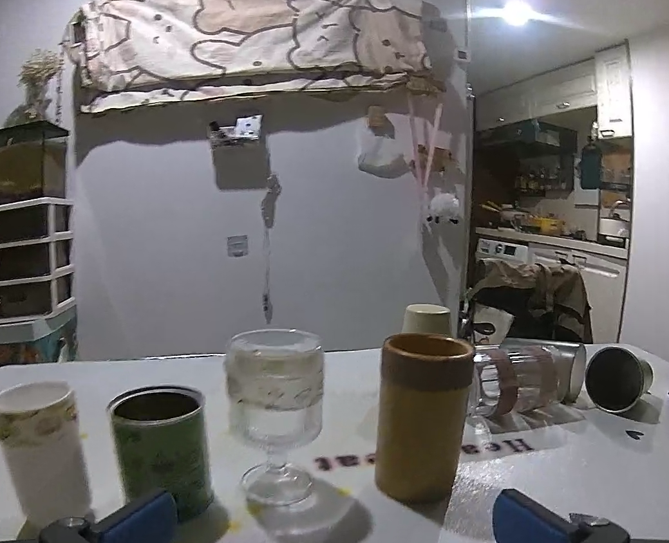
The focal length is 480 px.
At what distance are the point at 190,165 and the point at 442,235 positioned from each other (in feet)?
2.38

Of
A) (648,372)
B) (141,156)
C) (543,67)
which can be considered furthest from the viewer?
(543,67)

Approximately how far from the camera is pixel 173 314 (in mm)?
1266

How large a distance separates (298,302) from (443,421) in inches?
39.86

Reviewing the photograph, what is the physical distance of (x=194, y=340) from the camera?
50.47 inches

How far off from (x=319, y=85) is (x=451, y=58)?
418 mm

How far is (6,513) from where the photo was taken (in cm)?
27.9

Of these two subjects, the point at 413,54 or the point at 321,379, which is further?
the point at 413,54

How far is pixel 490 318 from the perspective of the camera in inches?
55.40

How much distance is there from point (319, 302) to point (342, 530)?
3.415 ft

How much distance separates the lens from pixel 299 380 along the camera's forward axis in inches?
12.63

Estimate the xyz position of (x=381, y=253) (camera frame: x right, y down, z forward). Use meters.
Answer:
(0.131, -0.051, 1.351)

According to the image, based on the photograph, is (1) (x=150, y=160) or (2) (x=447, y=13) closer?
(1) (x=150, y=160)

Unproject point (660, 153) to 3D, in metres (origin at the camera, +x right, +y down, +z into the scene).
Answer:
(1.391, -0.601, 1.708)

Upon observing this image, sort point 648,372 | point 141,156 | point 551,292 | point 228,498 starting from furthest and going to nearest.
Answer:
point 551,292, point 141,156, point 648,372, point 228,498

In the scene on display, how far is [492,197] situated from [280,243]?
2.71 metres

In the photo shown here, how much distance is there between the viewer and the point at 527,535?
0.10 m

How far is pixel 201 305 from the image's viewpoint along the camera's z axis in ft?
4.19

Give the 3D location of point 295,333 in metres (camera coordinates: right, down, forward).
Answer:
(-0.030, 0.048, 0.374)

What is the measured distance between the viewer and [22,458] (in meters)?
0.25

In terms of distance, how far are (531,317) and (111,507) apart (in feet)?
4.48

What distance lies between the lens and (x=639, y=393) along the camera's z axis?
0.48 meters

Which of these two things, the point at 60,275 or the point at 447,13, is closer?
the point at 60,275
